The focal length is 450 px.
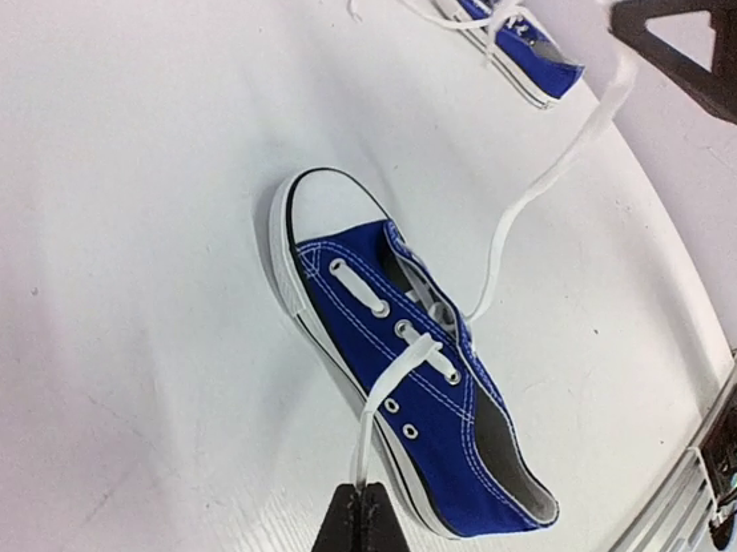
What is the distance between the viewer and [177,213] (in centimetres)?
26.6

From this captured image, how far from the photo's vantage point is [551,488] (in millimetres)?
301

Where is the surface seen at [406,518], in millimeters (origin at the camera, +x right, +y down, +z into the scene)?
(23, 147, 248)

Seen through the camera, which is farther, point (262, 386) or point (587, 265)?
point (587, 265)

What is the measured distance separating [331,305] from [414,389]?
2.49 inches

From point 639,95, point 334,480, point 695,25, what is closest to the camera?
point 334,480

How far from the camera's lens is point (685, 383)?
0.440m

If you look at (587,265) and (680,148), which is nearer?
(587,265)

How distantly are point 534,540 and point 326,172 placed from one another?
29.6 centimetres

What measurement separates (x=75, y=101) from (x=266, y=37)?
0.604ft

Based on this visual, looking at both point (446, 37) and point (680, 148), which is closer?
point (446, 37)

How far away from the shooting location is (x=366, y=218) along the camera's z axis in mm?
272

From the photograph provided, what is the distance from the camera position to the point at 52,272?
0.216 meters

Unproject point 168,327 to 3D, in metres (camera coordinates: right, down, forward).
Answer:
(-0.112, 0.029, 0.236)

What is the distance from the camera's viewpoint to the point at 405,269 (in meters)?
0.256

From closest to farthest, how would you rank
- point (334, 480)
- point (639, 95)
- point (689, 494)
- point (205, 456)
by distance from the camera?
point (205, 456) → point (334, 480) → point (689, 494) → point (639, 95)

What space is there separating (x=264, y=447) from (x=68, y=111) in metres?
0.262

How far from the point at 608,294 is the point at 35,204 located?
0.503 meters

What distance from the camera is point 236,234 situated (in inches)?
10.93

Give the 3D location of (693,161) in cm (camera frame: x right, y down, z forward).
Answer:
(50.4, -17.5, 56.2)

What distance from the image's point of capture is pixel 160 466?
204 mm

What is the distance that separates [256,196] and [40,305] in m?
0.156

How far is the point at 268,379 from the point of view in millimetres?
250
